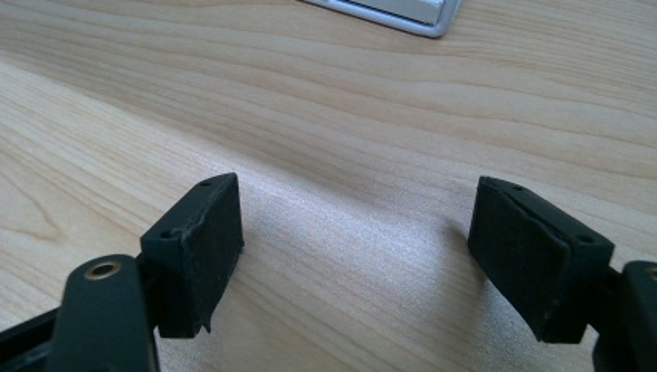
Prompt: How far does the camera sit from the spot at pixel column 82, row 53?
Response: 146 millimeters or so.

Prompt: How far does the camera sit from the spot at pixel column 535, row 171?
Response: 119 millimeters or so.

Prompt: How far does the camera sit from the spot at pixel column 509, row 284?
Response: 77 millimeters or so.

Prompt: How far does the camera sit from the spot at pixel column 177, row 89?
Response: 136 millimeters or so.

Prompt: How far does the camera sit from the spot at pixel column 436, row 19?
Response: 141 millimeters or so.

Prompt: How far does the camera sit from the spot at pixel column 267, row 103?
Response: 133 millimeters or so.

